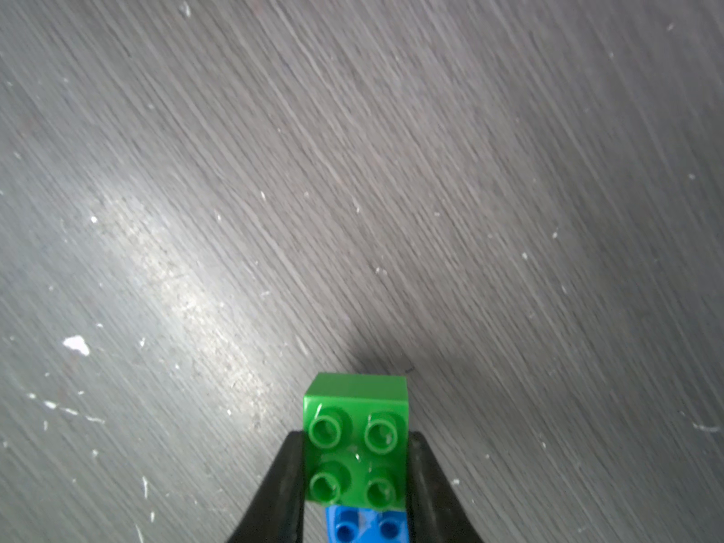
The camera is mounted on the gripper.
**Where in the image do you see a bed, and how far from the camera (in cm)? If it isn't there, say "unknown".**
unknown

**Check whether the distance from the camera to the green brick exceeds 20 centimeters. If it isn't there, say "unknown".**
No.

